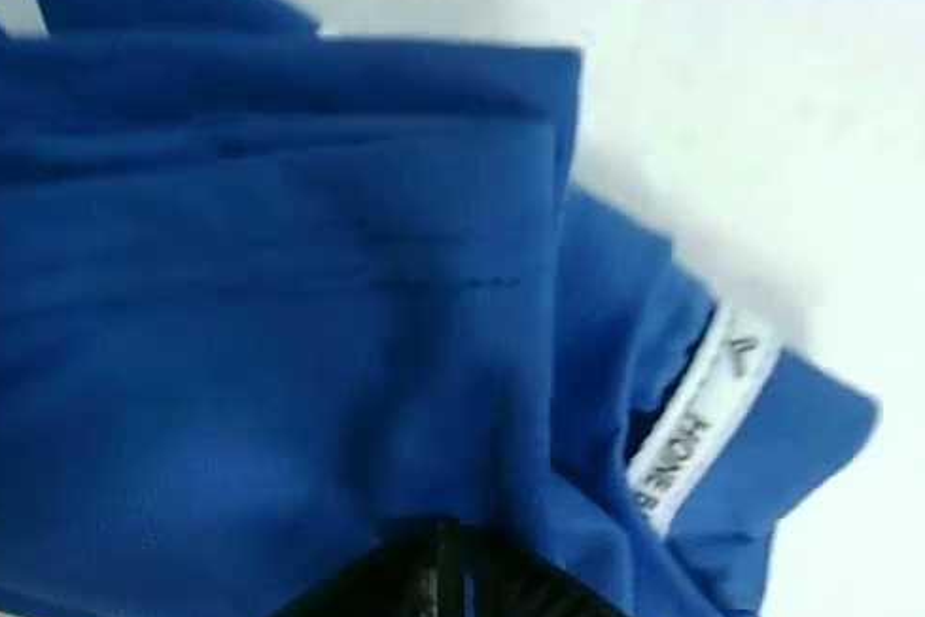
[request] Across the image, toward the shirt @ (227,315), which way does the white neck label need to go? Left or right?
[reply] Left.
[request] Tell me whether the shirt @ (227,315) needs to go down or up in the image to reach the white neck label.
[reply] Down.
